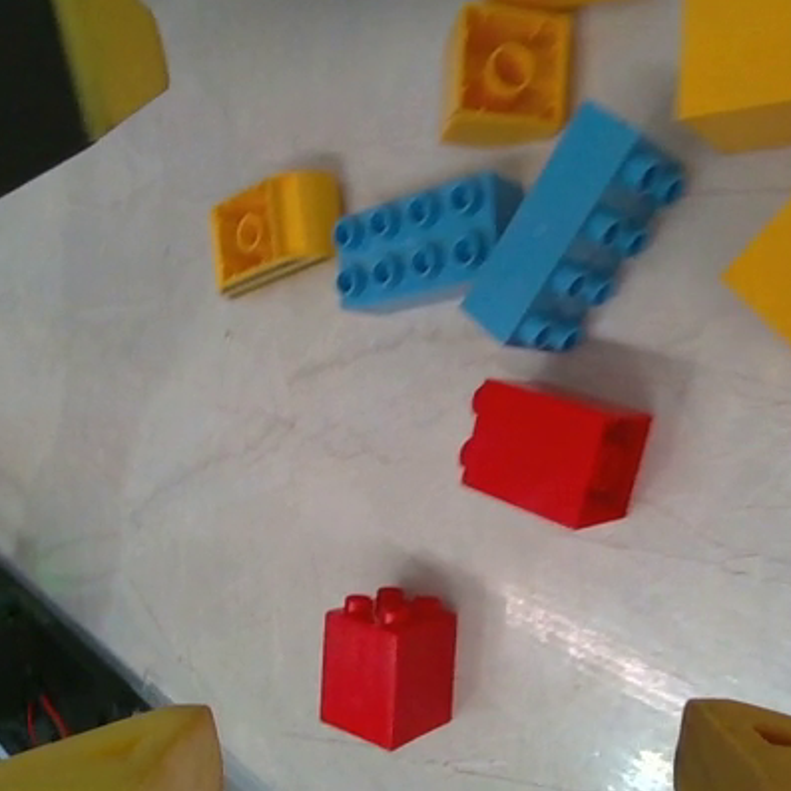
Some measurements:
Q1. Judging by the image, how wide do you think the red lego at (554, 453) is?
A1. around 0.033 m

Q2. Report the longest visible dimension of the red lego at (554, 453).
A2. around 0.047 m

